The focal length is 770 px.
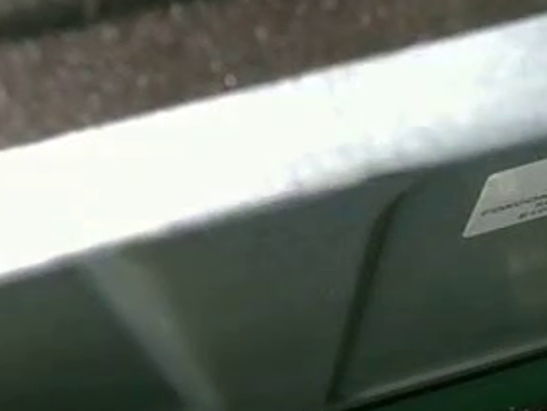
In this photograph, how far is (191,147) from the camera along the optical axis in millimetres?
31

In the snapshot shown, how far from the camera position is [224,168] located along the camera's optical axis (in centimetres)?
3.1

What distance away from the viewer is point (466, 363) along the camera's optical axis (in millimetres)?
161

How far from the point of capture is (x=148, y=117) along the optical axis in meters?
0.032

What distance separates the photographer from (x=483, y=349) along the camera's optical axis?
152 mm

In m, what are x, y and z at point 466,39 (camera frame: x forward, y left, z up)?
(0.033, -0.008, 0.007)

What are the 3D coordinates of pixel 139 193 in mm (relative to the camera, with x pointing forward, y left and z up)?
(31, 5, 0)

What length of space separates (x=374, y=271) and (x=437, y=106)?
5.6cm

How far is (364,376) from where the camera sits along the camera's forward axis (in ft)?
0.469

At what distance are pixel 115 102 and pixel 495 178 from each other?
0.047 m

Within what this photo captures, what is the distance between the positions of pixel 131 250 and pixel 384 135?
11 mm

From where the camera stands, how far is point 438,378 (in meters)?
0.170

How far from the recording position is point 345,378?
0.458ft

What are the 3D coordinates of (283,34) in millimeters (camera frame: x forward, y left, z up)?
(33, 0, 7)

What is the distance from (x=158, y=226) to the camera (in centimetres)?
3.0

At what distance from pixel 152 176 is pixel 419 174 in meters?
0.011
